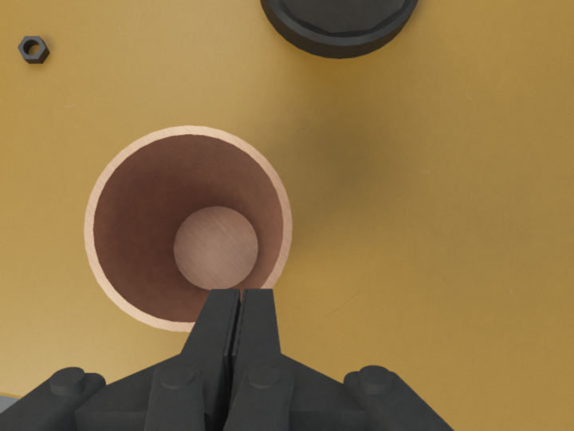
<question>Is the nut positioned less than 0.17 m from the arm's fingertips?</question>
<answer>nope</answer>
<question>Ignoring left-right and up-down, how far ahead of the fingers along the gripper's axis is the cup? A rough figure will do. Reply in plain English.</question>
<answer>The forward offset of the cup from the gripper's fingertips along the gripper's axis is 0.18 m.</answer>
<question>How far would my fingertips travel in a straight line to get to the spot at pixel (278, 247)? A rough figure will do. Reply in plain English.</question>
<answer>The separation between the fingertips and the spot at pixel (278, 247) measures 0.09 m.</answer>
